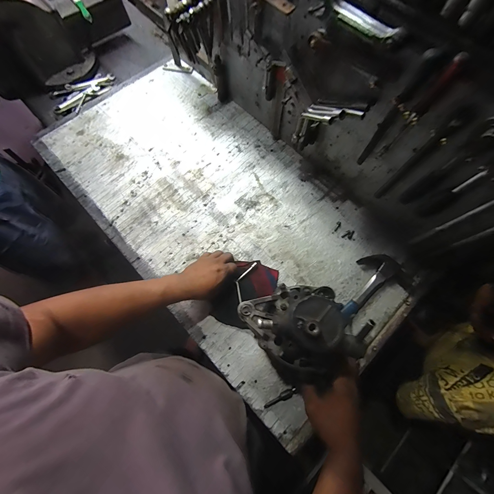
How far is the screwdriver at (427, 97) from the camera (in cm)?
43.0
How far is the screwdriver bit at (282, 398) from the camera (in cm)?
54.5
